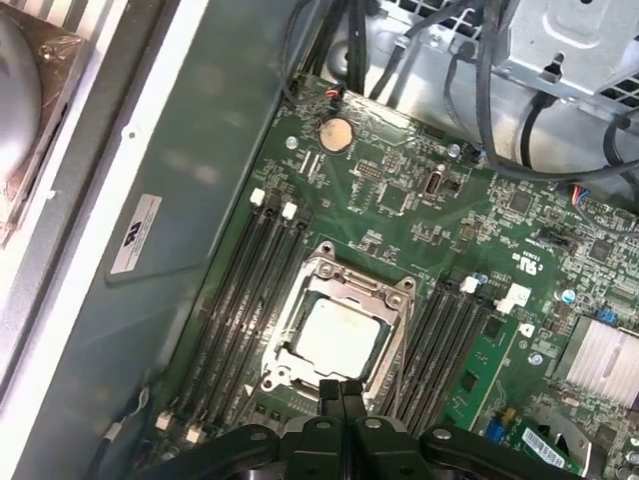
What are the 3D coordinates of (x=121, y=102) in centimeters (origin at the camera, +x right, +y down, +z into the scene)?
(-5.0, -3.6, 10.0)

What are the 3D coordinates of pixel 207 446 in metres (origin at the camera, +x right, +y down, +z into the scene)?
(-0.027, 0.050, 0.098)

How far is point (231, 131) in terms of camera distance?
0.189 meters

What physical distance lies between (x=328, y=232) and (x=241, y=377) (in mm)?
107

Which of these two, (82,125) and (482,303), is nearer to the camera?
(82,125)

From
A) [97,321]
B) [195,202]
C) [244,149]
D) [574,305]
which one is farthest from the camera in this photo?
[574,305]

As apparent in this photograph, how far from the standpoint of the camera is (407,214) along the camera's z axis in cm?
24.8

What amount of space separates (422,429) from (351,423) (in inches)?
6.06

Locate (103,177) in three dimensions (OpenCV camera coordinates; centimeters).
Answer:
(-5.5, -1.7, 10.1)

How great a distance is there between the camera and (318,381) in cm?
24.4

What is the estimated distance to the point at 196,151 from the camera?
0.525 ft

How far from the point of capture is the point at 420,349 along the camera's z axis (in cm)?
24.7

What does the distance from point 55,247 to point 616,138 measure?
12.41 inches

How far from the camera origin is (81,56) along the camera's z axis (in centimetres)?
26.7

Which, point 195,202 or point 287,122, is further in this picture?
point 287,122

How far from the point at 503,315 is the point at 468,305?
0.021 m

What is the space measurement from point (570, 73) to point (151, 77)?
164 millimetres

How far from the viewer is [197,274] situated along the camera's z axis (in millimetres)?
236

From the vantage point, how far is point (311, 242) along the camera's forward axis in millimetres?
249

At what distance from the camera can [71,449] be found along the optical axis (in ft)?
0.545

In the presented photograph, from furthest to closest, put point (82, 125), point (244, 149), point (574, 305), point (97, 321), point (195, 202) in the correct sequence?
point (574, 305), point (244, 149), point (195, 202), point (97, 321), point (82, 125)

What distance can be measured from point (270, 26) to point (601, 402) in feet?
0.955

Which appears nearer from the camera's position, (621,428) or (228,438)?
(228,438)
